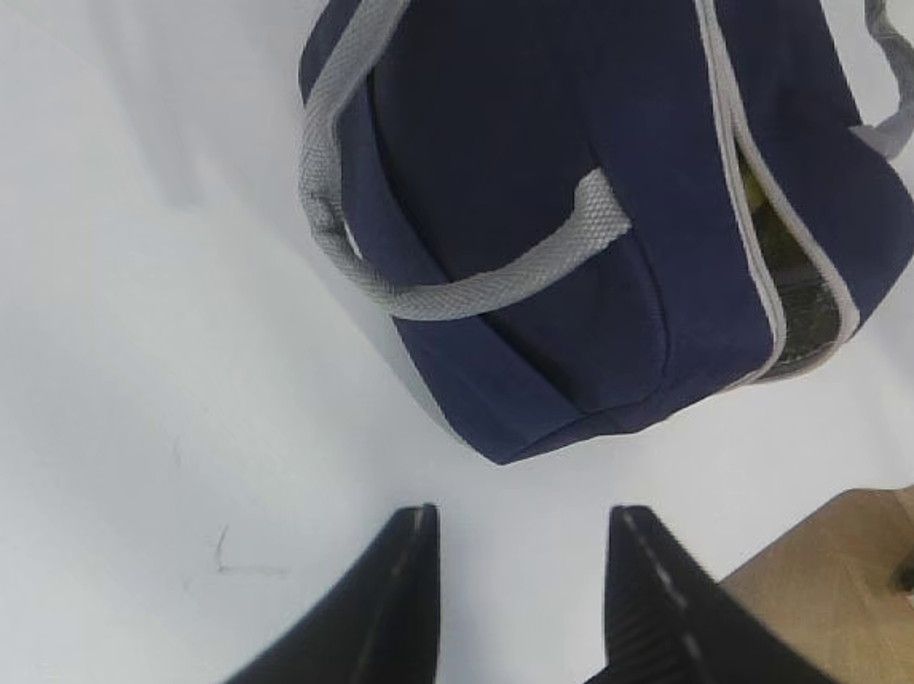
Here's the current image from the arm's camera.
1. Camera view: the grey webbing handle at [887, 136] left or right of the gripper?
right
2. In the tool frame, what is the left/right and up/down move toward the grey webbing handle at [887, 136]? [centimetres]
right 15.4 cm and up 4.3 cm
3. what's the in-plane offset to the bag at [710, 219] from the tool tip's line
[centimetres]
right 5.8 cm and up 2.9 cm
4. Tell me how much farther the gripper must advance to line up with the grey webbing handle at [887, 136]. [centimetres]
24.4 cm
